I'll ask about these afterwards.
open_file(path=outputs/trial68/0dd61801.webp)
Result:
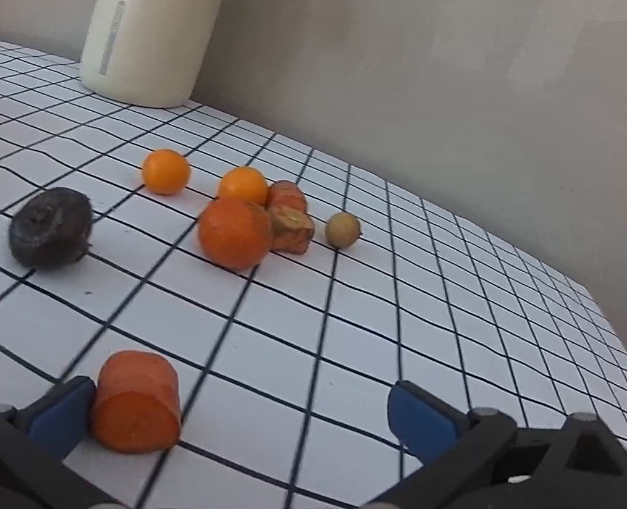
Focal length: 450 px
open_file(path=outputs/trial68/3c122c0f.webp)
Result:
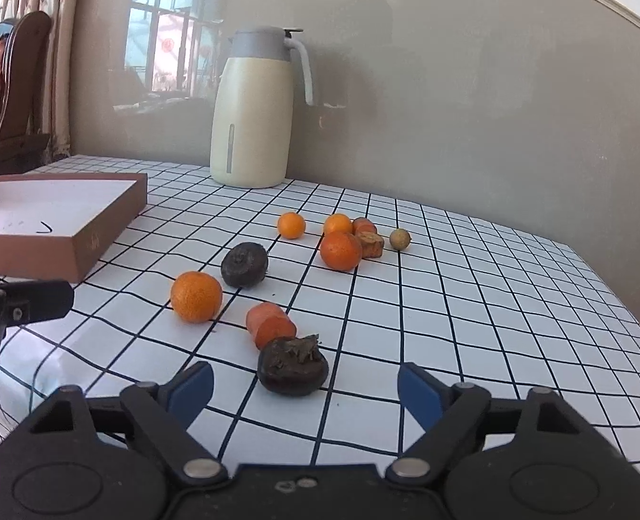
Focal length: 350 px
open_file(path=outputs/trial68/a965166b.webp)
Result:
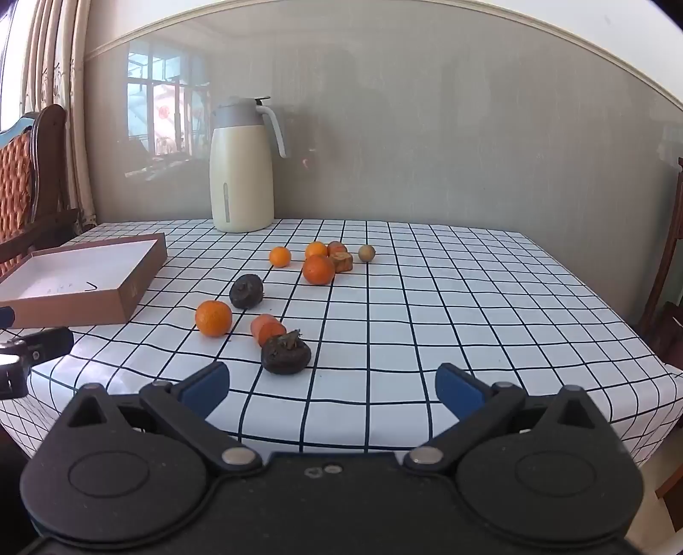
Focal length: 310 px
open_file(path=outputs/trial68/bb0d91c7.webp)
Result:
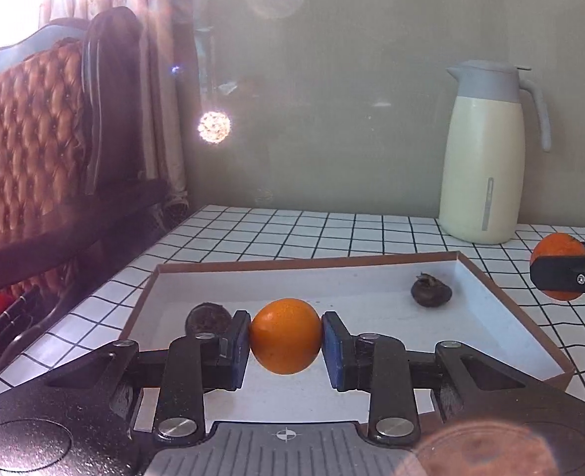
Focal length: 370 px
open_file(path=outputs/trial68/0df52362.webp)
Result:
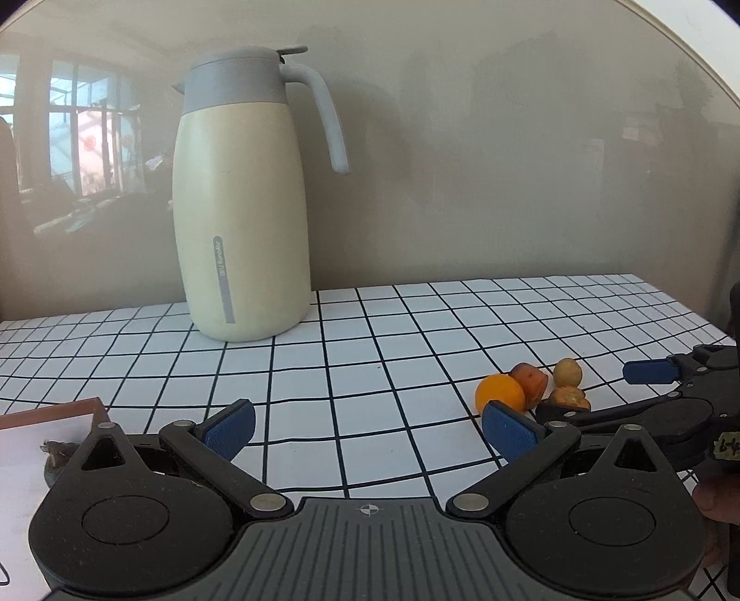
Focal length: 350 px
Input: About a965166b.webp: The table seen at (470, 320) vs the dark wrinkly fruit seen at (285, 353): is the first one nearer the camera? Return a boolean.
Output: False
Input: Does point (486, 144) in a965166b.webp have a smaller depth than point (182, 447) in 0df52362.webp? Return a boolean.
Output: False
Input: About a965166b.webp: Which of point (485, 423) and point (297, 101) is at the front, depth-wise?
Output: Point (485, 423)
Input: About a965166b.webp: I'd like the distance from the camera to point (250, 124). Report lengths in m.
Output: 0.542 metres
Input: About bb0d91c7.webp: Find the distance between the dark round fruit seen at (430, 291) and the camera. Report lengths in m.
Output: 0.364 metres
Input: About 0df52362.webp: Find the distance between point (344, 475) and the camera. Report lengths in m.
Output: 0.190 metres
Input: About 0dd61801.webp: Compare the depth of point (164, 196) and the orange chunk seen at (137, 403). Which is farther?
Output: Point (164, 196)
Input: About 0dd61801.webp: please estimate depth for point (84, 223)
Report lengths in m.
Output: 0.191 metres
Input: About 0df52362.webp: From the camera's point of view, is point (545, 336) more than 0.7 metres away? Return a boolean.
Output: False
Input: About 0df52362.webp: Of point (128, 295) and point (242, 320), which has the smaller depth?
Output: Point (242, 320)
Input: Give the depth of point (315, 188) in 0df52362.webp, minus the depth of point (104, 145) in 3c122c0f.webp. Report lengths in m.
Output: -0.331 metres
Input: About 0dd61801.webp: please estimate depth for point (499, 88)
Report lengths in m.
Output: 0.513 metres
